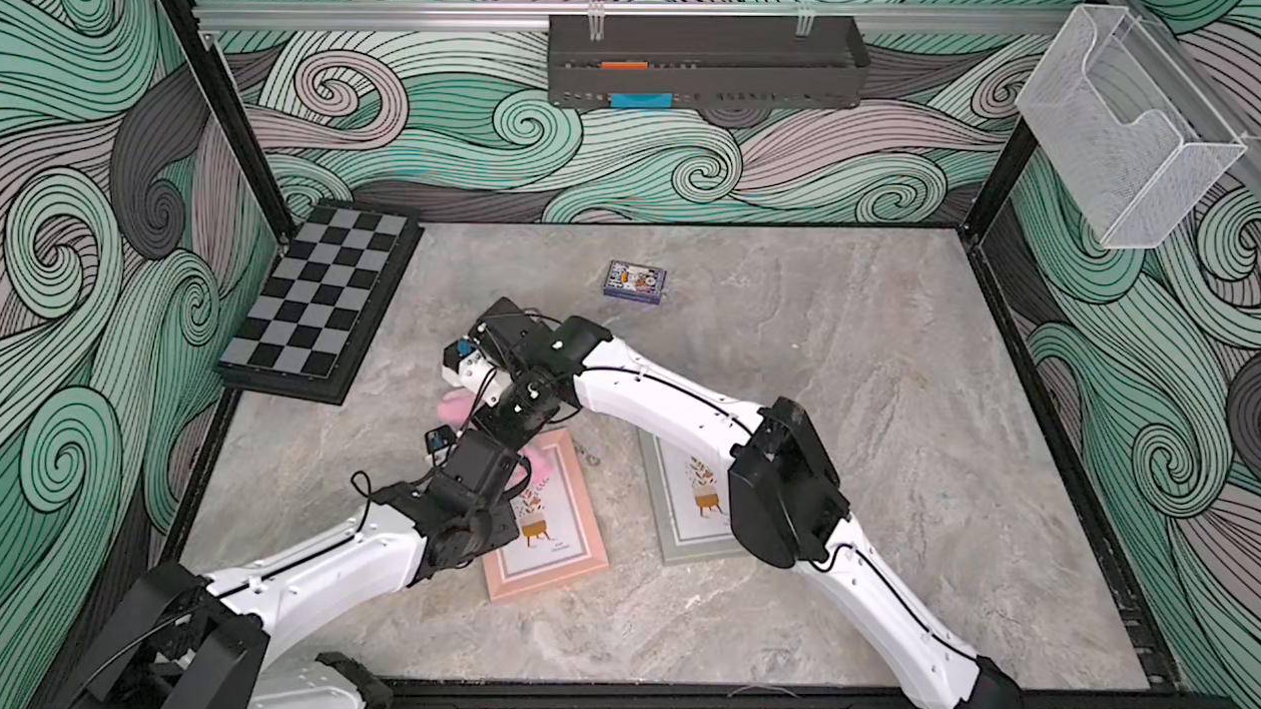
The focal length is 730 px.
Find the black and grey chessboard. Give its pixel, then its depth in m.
(306, 334), 1.046 m
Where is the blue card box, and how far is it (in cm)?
(625, 281), 114.0 cm
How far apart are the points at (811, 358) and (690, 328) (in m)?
0.181
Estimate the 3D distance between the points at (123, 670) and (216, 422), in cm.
68.8
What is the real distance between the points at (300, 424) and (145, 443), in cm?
18.1
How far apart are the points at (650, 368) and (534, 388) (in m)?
0.120
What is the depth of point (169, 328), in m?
0.955
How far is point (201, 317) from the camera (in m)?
1.034
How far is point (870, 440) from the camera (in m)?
0.982
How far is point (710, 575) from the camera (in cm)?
86.7
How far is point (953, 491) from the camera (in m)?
0.935
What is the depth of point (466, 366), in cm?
86.1
